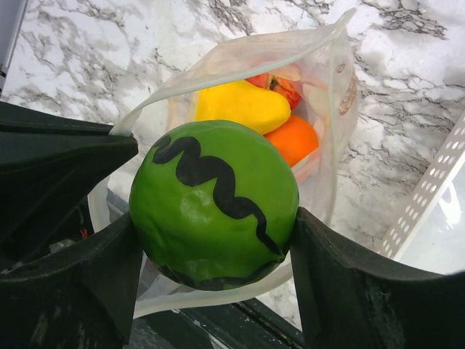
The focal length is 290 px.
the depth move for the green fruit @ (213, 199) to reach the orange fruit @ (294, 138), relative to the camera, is farther
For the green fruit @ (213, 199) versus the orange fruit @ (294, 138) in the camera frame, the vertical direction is down.
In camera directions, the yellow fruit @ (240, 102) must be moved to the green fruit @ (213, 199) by 1.2 cm left, 7.4 cm down and 14.5 cm back.
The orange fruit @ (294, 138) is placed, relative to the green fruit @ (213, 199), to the right in this shot.
